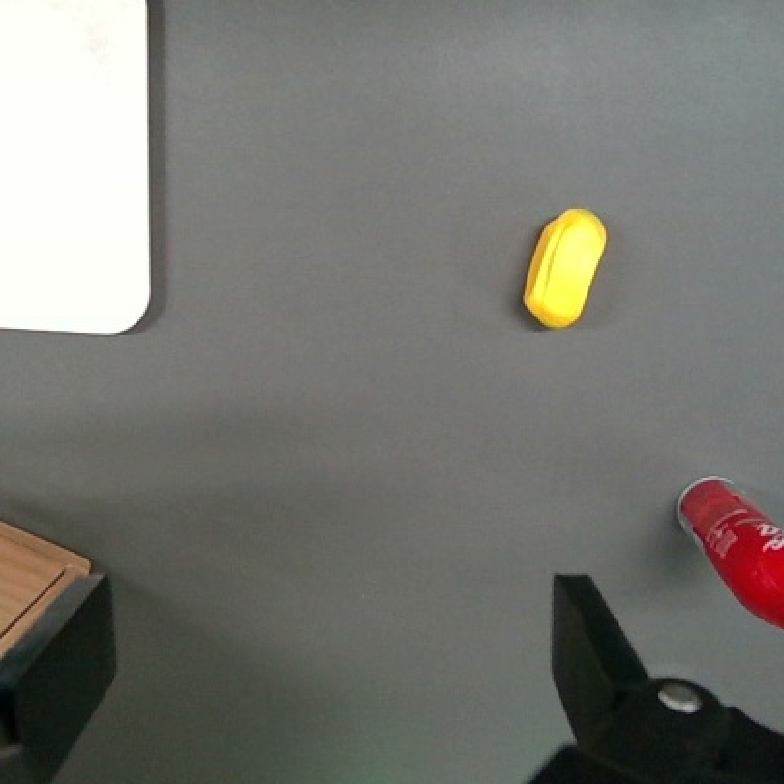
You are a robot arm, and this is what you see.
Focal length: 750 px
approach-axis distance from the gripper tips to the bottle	27.5 cm.
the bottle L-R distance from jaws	24.9 cm right.
